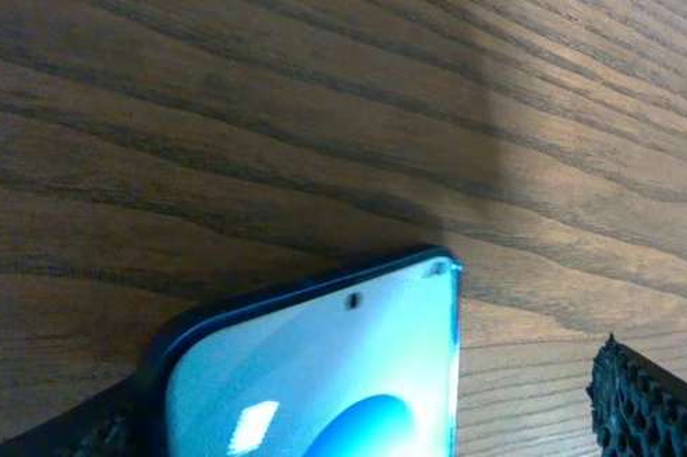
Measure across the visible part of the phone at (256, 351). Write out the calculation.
True size ~ 6.8 cm
Edge pixels: (148, 351), (457, 351)
Size in the image = 457 - 148 = 309 px
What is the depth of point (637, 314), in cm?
17.1
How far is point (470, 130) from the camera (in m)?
0.119
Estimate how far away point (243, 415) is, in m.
0.081
